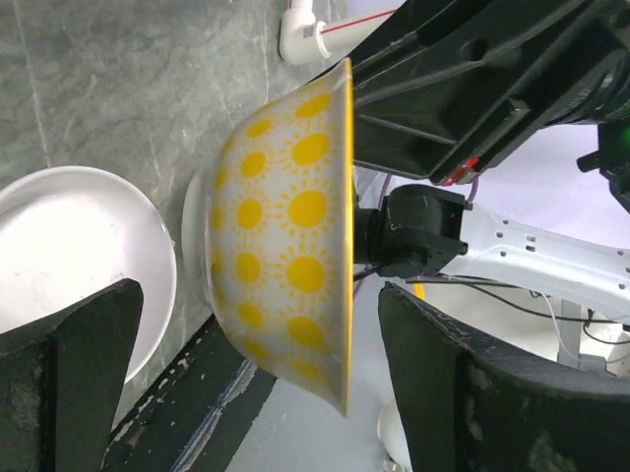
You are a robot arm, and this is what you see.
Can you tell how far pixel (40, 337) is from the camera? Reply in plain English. Pixel (40, 337) sits 8.5 cm from the camera.
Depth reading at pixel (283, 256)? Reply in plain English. The z-distance from the camera to pixel (283, 256) is 10.6 cm.
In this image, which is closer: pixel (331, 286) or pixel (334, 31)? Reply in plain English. Between pixel (331, 286) and pixel (334, 31), the one that comes first in depth is pixel (331, 286).
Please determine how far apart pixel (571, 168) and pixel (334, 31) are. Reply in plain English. The 3D distance between pixel (571, 168) and pixel (334, 31) comes to 41.3 cm.
